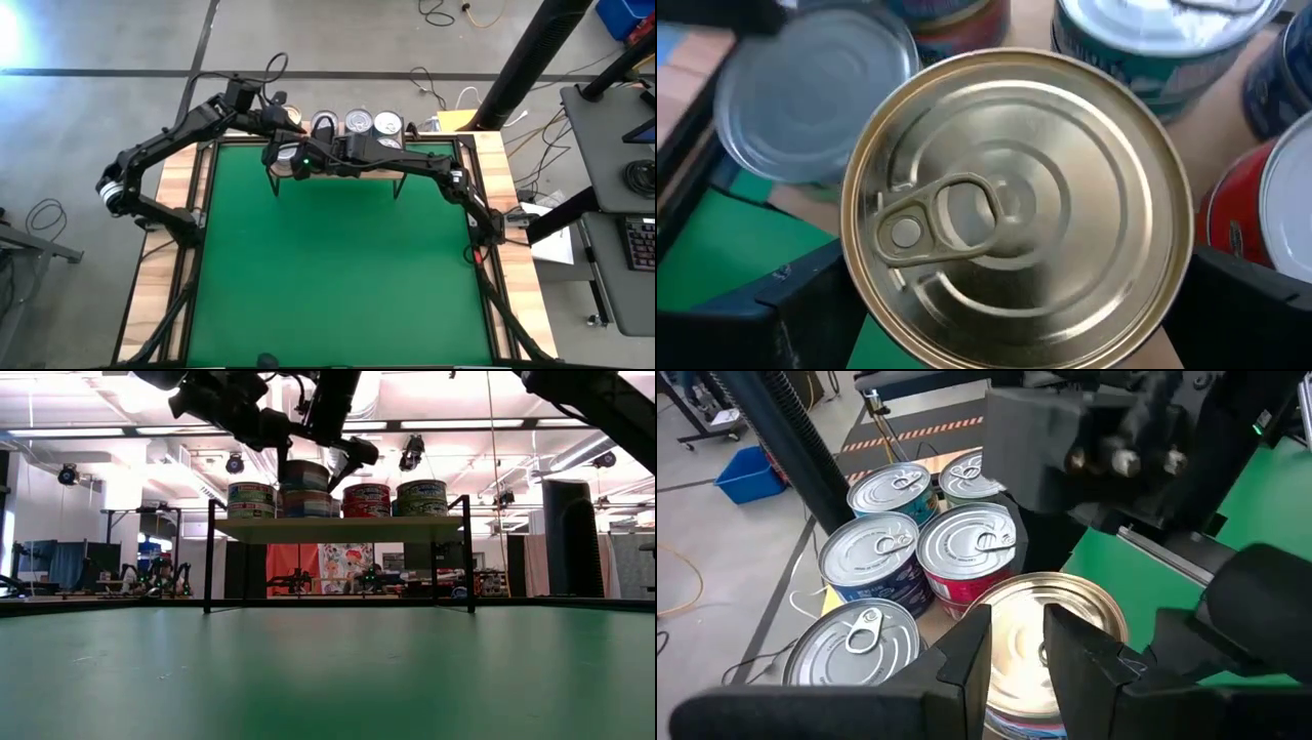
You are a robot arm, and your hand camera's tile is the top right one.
How far off is the gold-topped can at <1015, 205> from the fingertips in each gripper direction?
[A] 2 millimetres to the left, 21 millimetres up and 17 millimetres back
[B] 2 millimetres to the left, 21 millimetres down and 17 millimetres back
-> A
